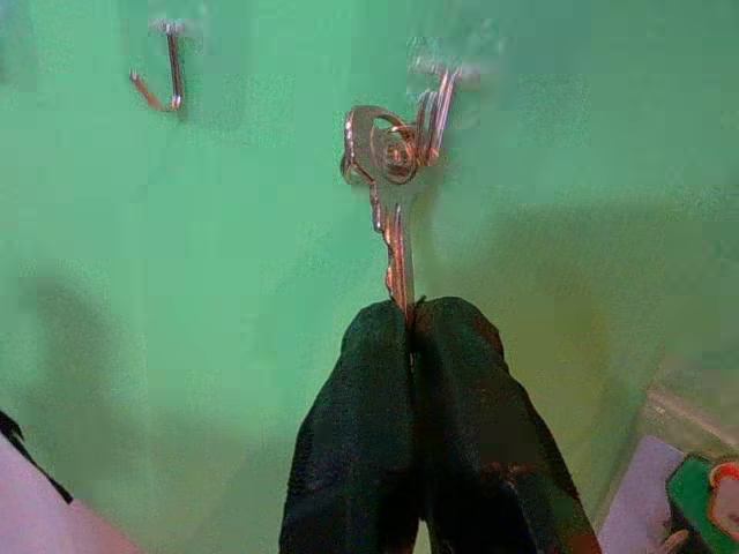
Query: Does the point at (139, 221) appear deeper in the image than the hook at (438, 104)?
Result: yep
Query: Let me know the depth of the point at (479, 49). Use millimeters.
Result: Somewhere near 113 mm.
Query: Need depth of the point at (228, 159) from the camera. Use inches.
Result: It's about 6 in away.
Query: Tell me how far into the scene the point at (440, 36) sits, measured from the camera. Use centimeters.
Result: It's roughly 12 cm from the lens.
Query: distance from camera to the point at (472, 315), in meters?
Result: 0.10 m or so.
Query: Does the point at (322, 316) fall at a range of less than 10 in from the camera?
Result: yep
